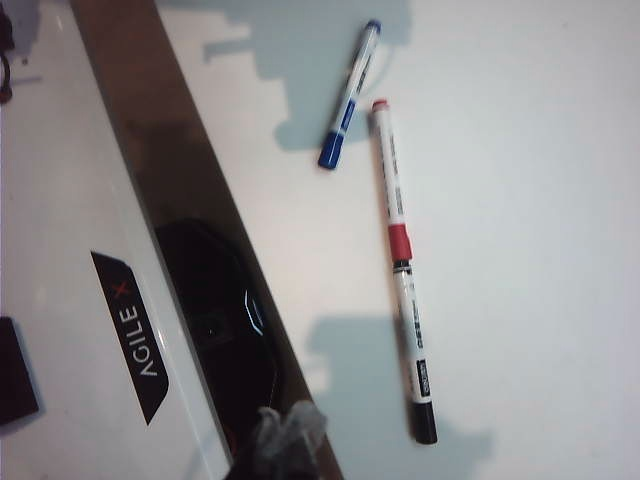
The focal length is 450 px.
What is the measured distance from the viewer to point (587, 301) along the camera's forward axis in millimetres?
389

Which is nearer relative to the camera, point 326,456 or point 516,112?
point 326,456

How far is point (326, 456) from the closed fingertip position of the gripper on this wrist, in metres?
0.303

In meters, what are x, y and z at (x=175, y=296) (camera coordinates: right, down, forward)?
(-0.131, 0.051, 0.397)

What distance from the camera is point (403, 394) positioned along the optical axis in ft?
1.227

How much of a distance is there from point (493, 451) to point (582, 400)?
86mm

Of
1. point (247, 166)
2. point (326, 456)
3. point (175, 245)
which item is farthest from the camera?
point (175, 245)

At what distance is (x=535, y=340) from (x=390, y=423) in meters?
0.140

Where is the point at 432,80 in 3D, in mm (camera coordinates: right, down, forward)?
(98, -145, 418)

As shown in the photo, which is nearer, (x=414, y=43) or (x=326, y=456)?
(x=326, y=456)

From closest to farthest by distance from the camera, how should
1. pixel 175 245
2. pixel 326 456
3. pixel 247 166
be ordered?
pixel 326 456
pixel 247 166
pixel 175 245

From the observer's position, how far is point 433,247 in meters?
0.394

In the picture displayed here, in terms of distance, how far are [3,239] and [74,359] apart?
0.121m

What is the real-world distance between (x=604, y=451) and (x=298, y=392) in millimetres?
255

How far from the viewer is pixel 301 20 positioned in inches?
16.76

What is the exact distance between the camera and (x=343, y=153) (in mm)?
405

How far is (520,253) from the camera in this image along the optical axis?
0.395 m

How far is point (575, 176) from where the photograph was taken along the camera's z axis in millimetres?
407

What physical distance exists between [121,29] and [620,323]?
1.727ft

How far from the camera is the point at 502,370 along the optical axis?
1.244 ft

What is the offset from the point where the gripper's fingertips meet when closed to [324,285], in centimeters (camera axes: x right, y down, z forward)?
(0.8, 0.3, 29.1)

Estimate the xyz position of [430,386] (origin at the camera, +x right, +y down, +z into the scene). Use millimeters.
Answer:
(86, 122, 376)

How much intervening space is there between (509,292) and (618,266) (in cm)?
9.9

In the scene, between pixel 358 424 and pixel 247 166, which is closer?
pixel 358 424

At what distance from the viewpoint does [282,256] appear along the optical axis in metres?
0.389

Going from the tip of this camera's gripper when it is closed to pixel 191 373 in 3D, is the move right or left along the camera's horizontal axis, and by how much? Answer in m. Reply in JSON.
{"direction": "left", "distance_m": 0.102}

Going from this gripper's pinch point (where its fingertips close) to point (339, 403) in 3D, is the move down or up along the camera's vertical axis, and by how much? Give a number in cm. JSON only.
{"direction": "down", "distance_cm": 9.7}
